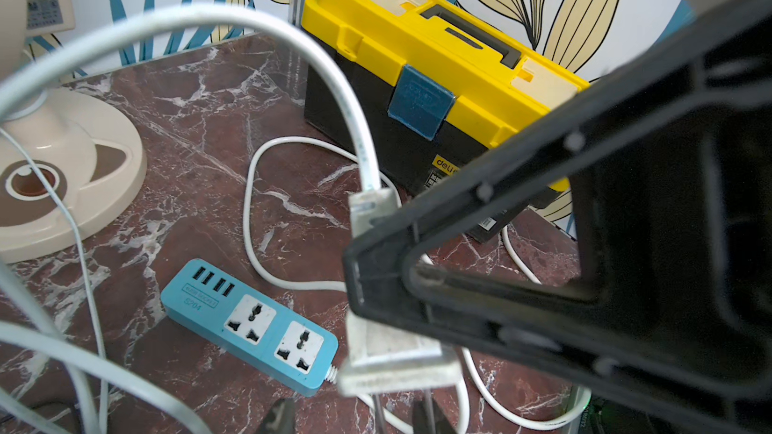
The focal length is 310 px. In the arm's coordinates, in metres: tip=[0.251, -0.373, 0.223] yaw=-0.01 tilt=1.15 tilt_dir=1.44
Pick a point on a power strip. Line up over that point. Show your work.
Power strip: at (211, 303)
Where the gripper would land: (352, 408)
Offset right in the picture ~ -0.081 m
Offset up in the picture ~ 0.105 m
Picture right, in the arm's axes = (cos(yaw), sin(yaw)) = (cos(-0.01), sin(-0.01)) = (1.000, -0.010)
Picture up, in the arm's axes = (-sin(yaw), cos(yaw)) = (0.010, 1.000)
Move = offset right * picture right + offset up * picture up = -0.081 * (1.000, -0.010) + 0.105 * (0.010, 1.000) = (-0.080, 0.106) m
Target = tip + move = (0.251, -0.373) + (-0.080, 0.106) = (0.171, -0.267) m
Distance to move = sqrt((-0.080)**2 + 0.106**2) = 0.133 m
Lined up before the move (within 0.02 m)? 0.133 >= 0.02, so no
